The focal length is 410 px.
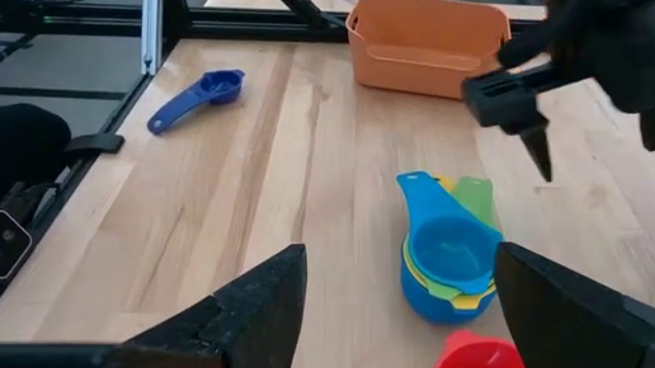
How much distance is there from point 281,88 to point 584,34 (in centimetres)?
37.9

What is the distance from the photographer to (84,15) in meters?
0.676

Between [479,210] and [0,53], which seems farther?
[0,53]

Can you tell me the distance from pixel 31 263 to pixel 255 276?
1.196 ft

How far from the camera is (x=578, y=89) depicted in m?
0.536

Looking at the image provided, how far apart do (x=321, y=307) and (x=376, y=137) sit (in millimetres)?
219

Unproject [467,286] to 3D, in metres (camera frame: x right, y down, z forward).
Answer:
(0.096, 0.070, 0.272)

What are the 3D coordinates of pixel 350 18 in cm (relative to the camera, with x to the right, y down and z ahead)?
(3.1, -20.8, 51.8)

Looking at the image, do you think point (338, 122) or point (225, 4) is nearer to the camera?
point (338, 122)

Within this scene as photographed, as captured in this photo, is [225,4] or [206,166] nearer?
[206,166]

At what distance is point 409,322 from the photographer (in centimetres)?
31.1

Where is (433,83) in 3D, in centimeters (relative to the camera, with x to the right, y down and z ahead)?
(13.2, -12.5, 50.1)

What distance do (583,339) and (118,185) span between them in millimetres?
438

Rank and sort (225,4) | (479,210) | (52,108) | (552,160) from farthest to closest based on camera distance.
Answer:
(52,108) → (225,4) → (552,160) → (479,210)

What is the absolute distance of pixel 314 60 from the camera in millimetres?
596

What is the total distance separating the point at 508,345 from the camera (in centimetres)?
25.1

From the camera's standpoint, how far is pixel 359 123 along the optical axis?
0.488 m

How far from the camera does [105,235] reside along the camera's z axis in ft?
1.250

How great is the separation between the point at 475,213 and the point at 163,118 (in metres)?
0.357

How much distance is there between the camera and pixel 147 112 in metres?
0.514

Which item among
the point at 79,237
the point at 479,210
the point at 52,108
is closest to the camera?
the point at 479,210

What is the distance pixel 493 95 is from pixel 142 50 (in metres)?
0.494

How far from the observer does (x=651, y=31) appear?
203mm
